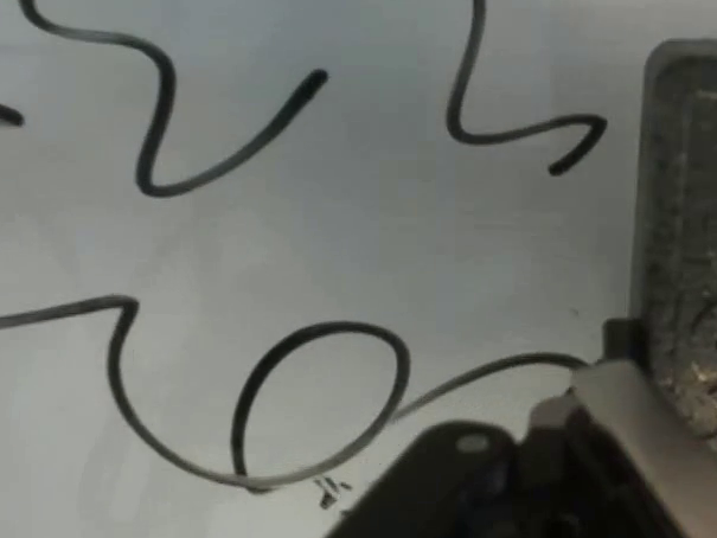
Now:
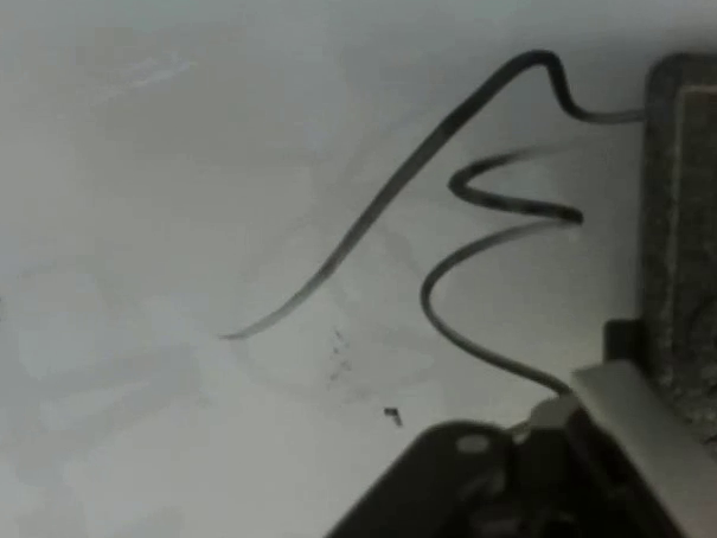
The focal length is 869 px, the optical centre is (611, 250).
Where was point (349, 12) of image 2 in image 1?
out of view
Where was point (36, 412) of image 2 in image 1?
out of view
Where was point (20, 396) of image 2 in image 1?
out of view
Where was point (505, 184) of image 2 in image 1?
out of view
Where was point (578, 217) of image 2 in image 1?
[19, 120]
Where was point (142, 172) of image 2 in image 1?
out of view
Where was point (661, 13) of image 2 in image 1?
out of view
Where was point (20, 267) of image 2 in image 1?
out of view
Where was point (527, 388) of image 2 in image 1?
out of view
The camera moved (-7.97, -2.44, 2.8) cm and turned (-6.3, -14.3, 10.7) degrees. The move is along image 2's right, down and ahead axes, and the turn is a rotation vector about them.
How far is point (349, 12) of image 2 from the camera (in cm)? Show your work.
Match in image 1: out of view, so can't triangulate
Estimated depth ≈ 18.7 cm
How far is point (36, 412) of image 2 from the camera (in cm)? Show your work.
Match in image 1: out of view, so can't triangulate
Estimated depth ≈ 20.8 cm
